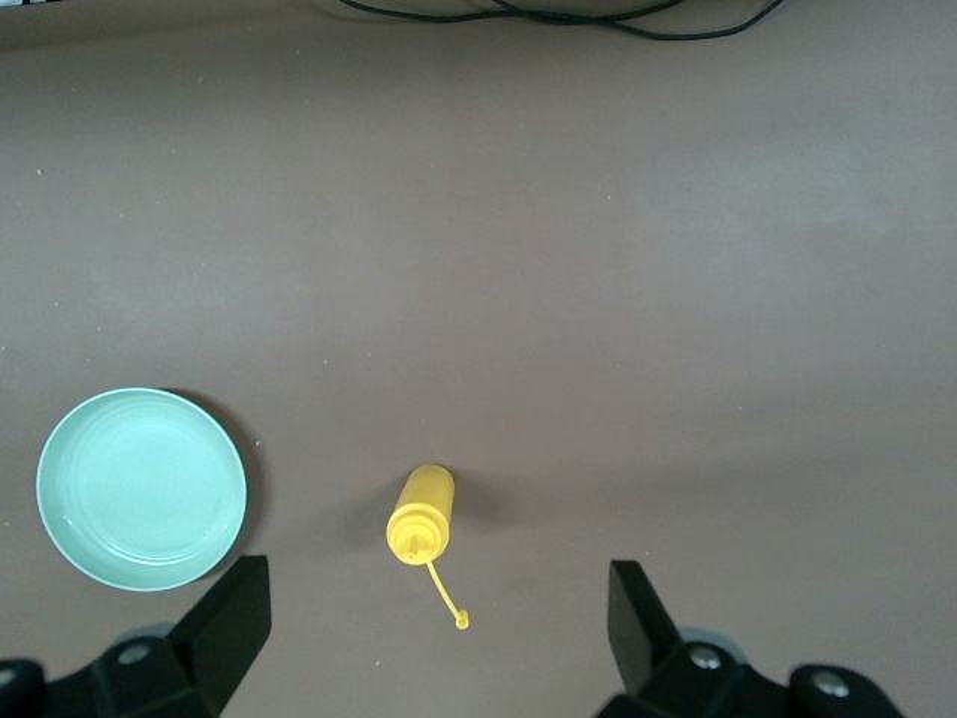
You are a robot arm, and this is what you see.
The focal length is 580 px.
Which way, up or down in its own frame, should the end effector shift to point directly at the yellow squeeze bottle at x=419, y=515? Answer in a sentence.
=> It's down.
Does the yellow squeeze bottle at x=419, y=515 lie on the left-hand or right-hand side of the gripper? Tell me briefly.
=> Left, as far as I can tell.
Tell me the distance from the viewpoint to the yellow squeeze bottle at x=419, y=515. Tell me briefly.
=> About 44cm from the camera.
